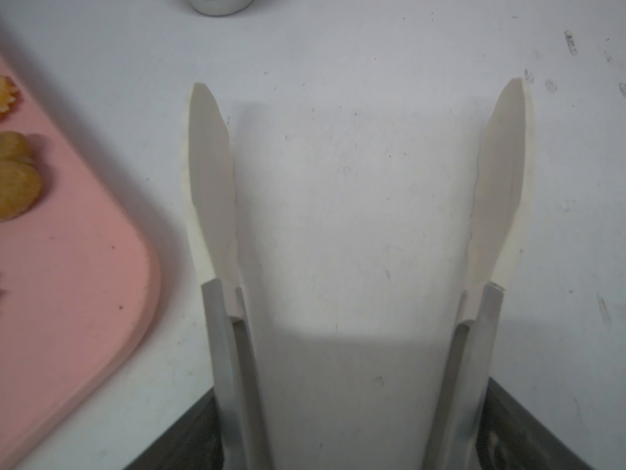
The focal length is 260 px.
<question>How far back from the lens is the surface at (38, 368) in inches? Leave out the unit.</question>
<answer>4.3</answer>
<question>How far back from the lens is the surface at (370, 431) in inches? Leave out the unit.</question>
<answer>3.7</answer>
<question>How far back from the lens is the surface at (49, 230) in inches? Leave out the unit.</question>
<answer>5.2</answer>
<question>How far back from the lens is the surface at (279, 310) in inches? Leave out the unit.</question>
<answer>4.5</answer>
